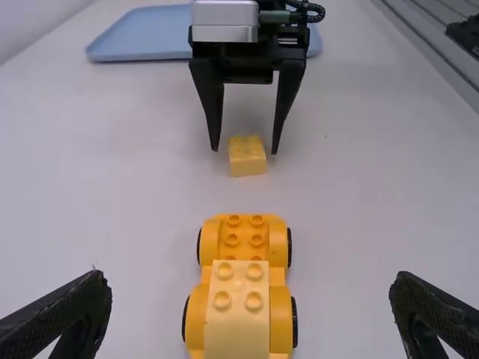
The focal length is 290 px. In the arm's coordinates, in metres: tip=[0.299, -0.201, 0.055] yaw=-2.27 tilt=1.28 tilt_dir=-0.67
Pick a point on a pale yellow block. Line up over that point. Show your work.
Pale yellow block: at (238, 307)
Spot straight below the gripper: (260, 350)
Error right in the picture ≈ -0.010 m
Error up in the picture ≈ 0.018 m
Picture right, in the arm's axes = (cos(yaw), sin(yaw)) = (cos(-2.27), sin(-2.27)) = (-0.644, -0.765)
Picture up, in the arm's axes = (-sin(yaw), cos(yaw)) = (0.765, -0.644)
Move = error right × picture right + error up × picture up = -0.010 × (-0.644, -0.765) + 0.018 × (0.765, -0.644) = (0.020, -0.004) m
Target = tip + move = (0.299, -0.201) + (0.020, -0.004) = (0.319, -0.205) m
Distance to move = √(0.020² + (-0.004)²) = 0.02040 m
Lined up already (within 0.02 m)? 0.02040 ≥ 0.02, so no
